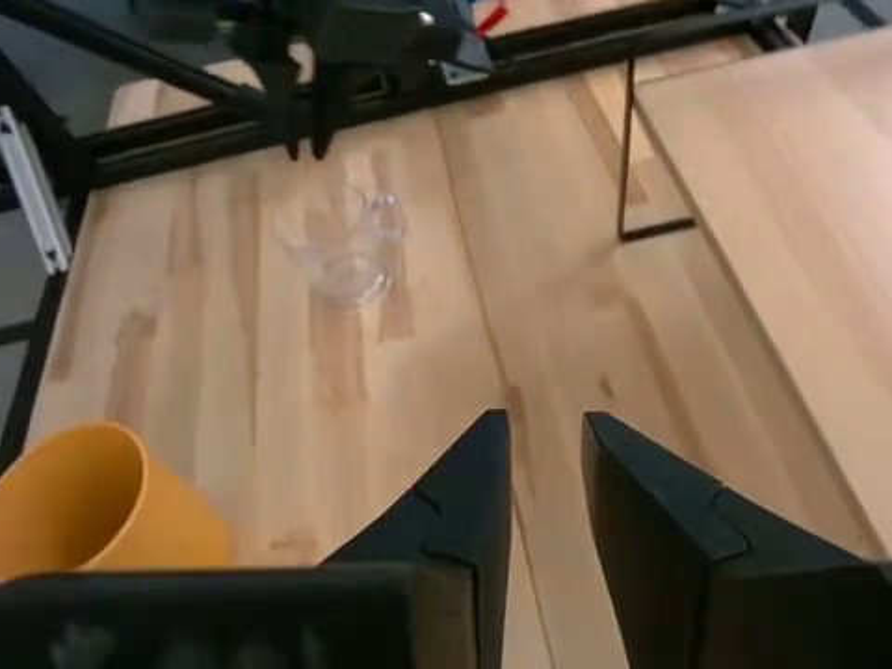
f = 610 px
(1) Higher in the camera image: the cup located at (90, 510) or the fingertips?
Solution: the fingertips
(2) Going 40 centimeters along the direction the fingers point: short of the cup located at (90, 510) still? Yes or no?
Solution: no
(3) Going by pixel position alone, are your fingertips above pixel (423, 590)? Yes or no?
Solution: yes
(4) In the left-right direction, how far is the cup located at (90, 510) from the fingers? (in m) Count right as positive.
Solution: -0.254
